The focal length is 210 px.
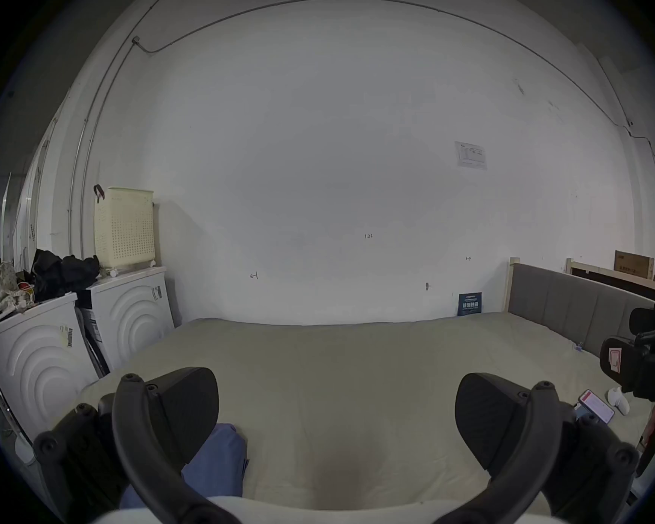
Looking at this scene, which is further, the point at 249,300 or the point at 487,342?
the point at 249,300

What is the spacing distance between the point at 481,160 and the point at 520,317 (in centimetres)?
98.0

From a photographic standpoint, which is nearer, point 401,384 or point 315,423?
point 315,423

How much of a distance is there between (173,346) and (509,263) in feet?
6.337

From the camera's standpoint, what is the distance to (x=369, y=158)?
3.453 feet

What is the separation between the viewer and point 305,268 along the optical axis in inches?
44.98

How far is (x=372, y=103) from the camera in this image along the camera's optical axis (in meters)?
1.002

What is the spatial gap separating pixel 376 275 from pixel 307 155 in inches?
29.55

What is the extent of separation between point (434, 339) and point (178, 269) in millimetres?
1546

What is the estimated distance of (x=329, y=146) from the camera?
1054 mm

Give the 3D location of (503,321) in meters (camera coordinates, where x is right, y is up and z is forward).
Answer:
(0.958, -0.316, 0.867)

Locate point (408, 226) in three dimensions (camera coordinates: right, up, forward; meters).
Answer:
(0.434, 0.197, 1.086)

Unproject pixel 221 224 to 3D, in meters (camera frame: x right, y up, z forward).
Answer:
(-0.621, 0.220, 1.144)

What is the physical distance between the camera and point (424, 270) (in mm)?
1107

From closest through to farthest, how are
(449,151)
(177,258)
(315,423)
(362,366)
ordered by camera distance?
(315,423), (362,366), (449,151), (177,258)

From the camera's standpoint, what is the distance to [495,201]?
1029 mm

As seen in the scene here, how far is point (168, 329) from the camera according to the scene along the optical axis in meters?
1.049

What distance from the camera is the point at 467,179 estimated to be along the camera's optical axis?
1028mm

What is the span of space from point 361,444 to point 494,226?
1.342m

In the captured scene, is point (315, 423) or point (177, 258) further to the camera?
point (177, 258)

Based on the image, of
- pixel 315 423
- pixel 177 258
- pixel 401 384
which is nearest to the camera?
pixel 315 423

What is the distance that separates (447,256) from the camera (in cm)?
109.1

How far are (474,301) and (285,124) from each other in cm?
154.0
